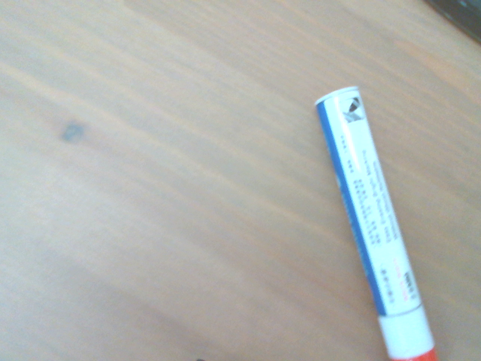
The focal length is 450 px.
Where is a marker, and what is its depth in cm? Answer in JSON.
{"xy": [372, 241], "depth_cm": 17.1}
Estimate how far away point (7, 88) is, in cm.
18.9
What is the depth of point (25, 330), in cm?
17.9
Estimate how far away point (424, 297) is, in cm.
18.8
